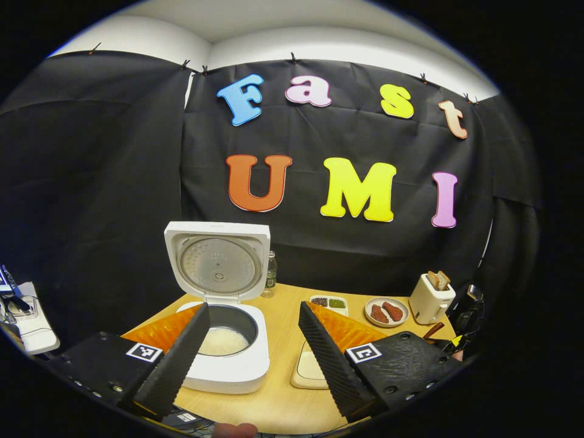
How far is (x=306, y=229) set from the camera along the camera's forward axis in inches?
33.36

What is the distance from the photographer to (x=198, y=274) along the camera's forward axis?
395mm

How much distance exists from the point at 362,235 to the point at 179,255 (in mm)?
716

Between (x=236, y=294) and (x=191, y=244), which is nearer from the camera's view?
(x=191, y=244)

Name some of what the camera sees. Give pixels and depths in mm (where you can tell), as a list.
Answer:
- wooden table (275, 404)
- shallow white container (308, 368)
- rice cooker (225, 359): 248 mm

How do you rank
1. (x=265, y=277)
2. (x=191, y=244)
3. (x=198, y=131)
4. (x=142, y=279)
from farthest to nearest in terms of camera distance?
(x=198, y=131)
(x=142, y=279)
(x=265, y=277)
(x=191, y=244)

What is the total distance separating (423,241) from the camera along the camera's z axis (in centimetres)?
76.7

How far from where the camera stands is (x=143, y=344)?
5.8 centimetres

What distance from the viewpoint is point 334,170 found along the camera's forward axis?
0.792 m

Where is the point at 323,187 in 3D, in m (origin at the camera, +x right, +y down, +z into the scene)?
(0.140, -0.151, 0.818)

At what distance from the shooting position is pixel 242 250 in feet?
1.262

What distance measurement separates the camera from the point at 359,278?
0.837m

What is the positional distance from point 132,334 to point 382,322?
0.687 meters

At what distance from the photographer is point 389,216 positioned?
0.790 m

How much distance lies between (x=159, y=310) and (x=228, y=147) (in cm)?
101.0

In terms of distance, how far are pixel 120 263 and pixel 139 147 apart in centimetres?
57.4

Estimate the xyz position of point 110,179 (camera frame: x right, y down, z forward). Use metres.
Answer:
(-0.688, -0.183, 0.487)

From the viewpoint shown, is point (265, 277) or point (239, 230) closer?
point (239, 230)
